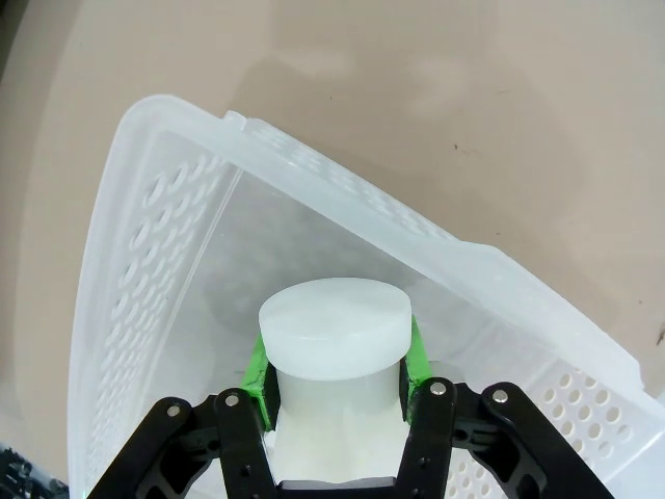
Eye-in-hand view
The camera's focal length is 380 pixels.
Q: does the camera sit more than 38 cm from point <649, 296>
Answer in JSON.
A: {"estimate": false}
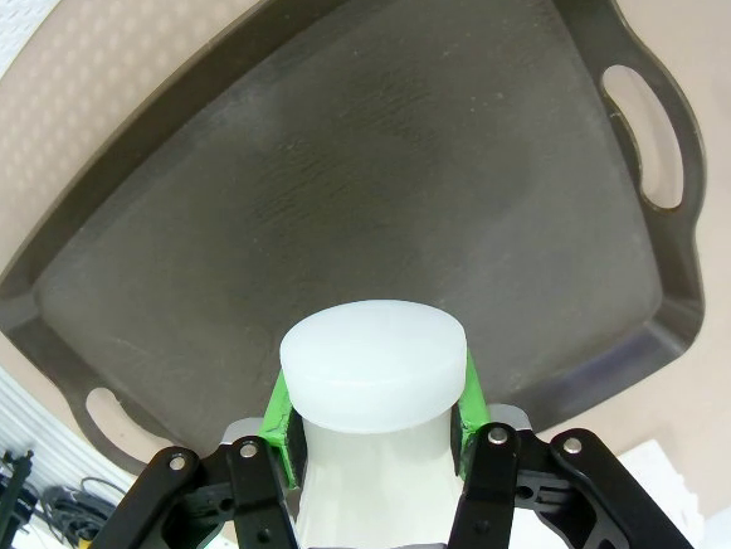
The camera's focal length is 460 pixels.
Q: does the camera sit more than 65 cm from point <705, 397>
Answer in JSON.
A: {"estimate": false}
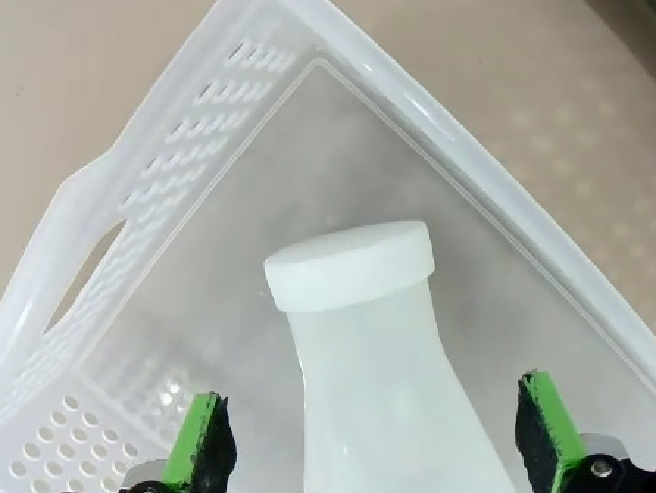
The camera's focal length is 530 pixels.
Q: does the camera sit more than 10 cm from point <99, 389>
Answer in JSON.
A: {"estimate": true}
